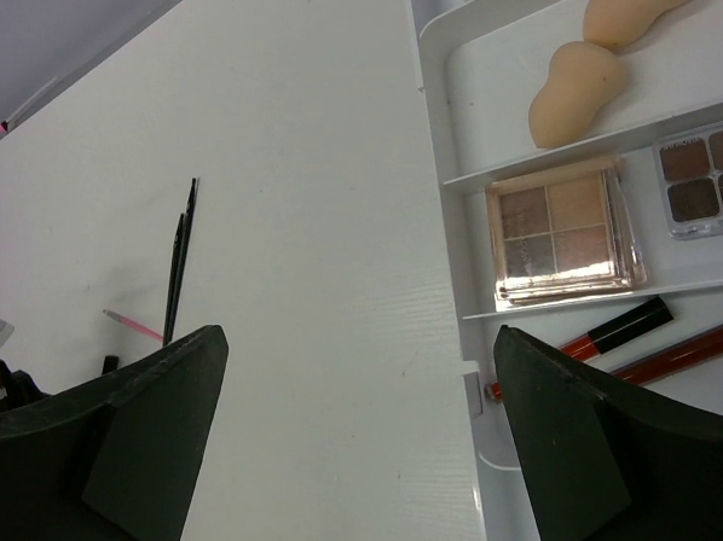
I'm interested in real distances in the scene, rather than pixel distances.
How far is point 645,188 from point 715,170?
0.099 ft

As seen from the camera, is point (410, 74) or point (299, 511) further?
point (299, 511)

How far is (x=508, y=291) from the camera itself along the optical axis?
26.5 centimetres

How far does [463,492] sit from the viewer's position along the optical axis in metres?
0.294

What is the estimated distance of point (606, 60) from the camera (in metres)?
0.236

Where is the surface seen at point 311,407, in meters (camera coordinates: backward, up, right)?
(-0.365, -0.105, -0.038)

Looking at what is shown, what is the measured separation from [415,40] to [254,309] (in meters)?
0.244

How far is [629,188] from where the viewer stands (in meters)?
0.251

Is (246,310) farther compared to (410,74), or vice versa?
(246,310)

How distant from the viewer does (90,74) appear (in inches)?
23.89

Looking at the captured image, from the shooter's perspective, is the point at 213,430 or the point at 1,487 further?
the point at 213,430

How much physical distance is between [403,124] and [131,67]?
392 millimetres

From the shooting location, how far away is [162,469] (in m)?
0.104

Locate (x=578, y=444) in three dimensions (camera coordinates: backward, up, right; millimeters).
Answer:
(-90, -33, 41)

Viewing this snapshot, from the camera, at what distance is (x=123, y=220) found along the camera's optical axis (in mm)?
534

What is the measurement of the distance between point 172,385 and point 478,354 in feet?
0.674

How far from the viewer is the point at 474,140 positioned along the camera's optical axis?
0.304 m
